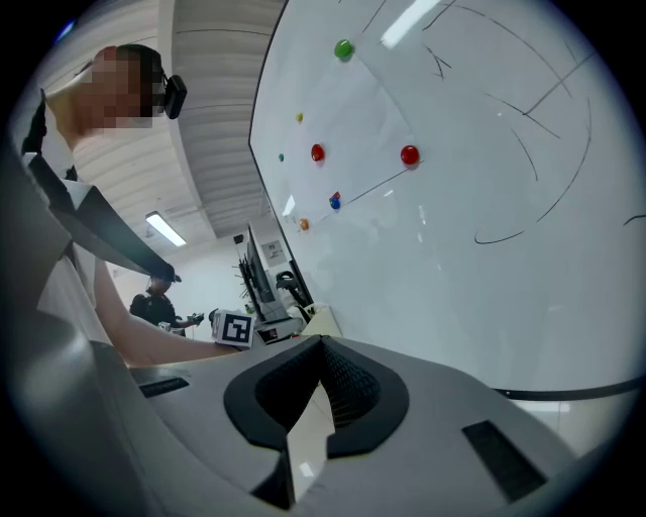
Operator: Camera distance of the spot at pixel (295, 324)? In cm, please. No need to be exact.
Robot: 34 cm
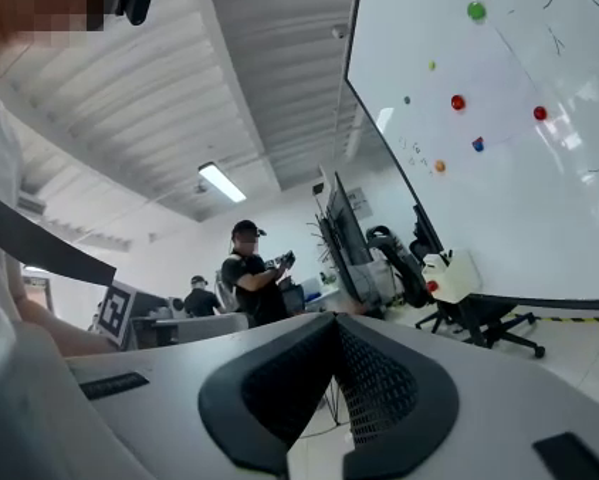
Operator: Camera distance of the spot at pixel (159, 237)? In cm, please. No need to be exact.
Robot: 417 cm
